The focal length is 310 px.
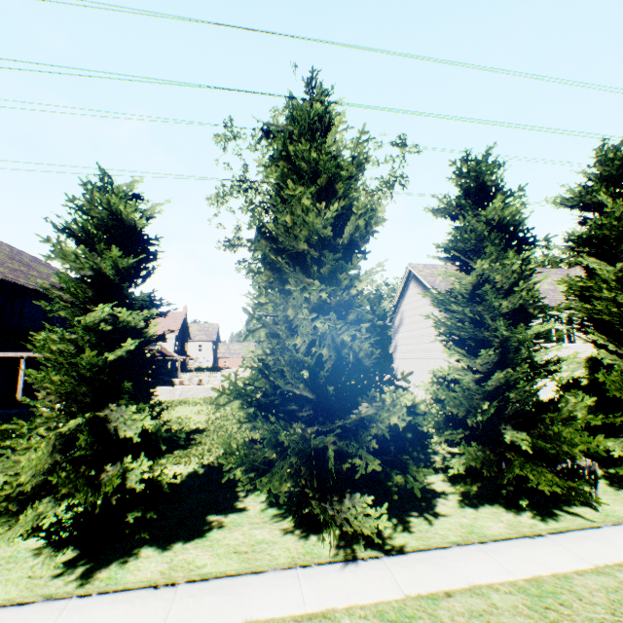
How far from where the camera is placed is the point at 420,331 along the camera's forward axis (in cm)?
2500

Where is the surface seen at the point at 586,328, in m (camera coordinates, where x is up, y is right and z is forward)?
(-0.60, 9.62, 10.90)

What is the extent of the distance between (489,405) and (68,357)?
422 inches

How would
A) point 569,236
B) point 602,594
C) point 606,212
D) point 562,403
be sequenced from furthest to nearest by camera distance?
1. point 569,236
2. point 606,212
3. point 562,403
4. point 602,594

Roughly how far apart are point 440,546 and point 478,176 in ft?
32.5

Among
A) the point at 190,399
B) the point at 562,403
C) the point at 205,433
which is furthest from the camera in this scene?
the point at 190,399

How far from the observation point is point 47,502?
5.99 m

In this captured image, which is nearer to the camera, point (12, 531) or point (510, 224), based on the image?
point (12, 531)

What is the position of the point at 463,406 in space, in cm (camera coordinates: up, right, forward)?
(-259, 416, 850)

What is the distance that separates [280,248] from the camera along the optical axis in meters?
8.00

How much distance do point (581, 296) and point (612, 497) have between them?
6.45 meters

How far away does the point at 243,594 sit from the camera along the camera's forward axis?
555 cm

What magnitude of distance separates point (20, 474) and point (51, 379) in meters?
1.88

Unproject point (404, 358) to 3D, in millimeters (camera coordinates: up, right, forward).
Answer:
(-4182, 8235, 27594)

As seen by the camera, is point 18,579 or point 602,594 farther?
point 18,579

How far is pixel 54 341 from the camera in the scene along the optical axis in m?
6.89

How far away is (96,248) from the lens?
7.94 metres

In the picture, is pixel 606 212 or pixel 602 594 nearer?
pixel 602 594

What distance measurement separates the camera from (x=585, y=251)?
1137 cm

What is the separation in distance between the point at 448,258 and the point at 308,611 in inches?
387

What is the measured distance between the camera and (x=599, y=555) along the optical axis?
645 cm

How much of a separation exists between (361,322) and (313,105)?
21.0ft

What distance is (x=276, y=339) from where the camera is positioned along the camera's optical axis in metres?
7.81
